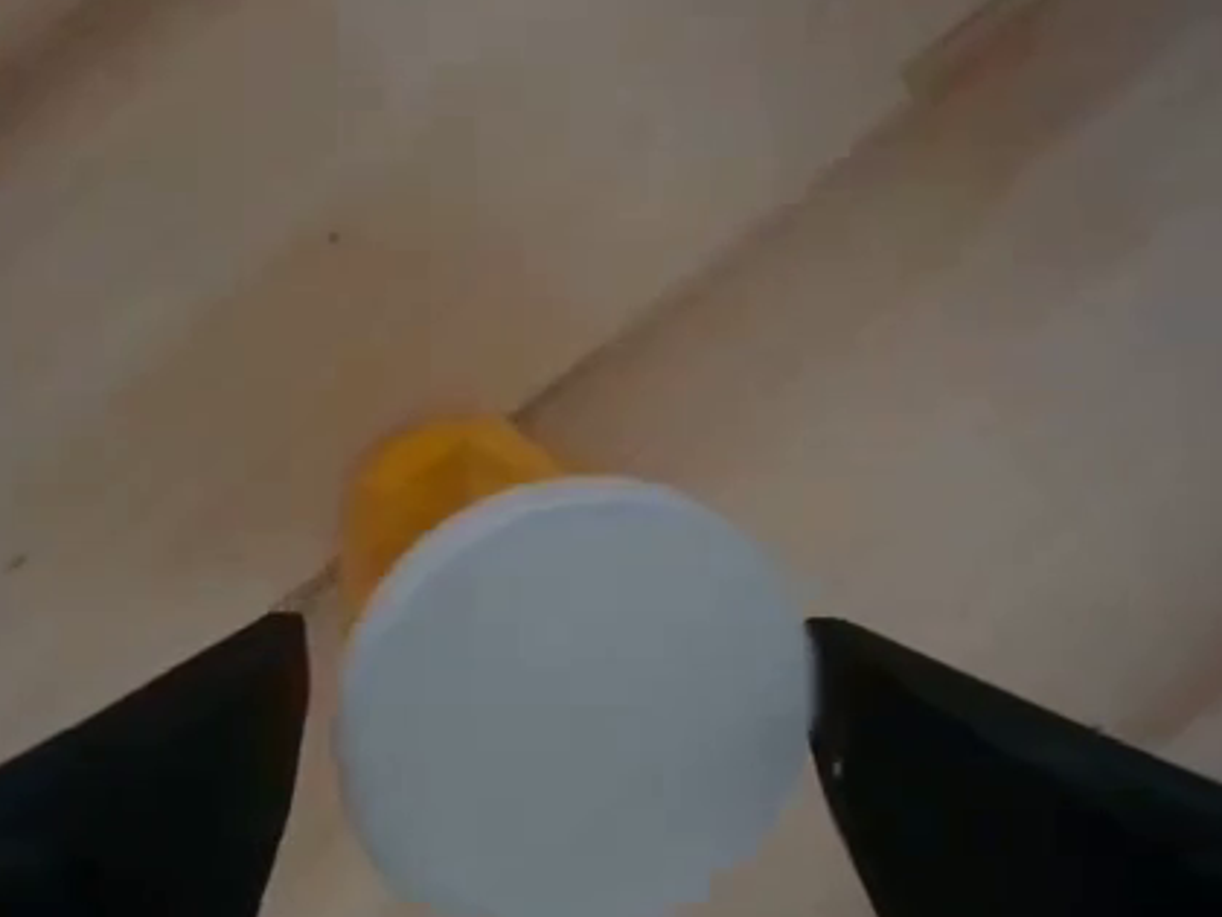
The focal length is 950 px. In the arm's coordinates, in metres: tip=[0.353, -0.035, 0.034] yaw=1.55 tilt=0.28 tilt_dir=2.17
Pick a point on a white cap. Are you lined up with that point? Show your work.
White cap: at (565, 700)
Where the gripper would land: (570, 668)
Error right in the image ~ -0.008 m
Error up in the image ~ 0.007 m, after correcting for the viewing angle (in raw pixels, the point is below the landing spot)
Image right, in the arm's axes = (cos(yaw), sin(yaw)) = (cos(1.55), sin(1.55)) = (0.021, 1.000)
Image up, in the arm's axes = (-sin(yaw), cos(yaw)) = (-1.000, 0.021)
Move = error right * image right + error up * image up = -0.008 * (0.021, 1.000) + 0.007 * (-1.000, 0.021) = (-0.007, -0.008) m
New position = tip + move = (0.353, -0.035) + (-0.007, -0.008) = (0.346, -0.043) m
Length of the move = sqrt((-0.007)**2 + (-0.008)**2) = 0.011 m
Lined up (within 0.02 m)? 0.011 < 0.02, so yes
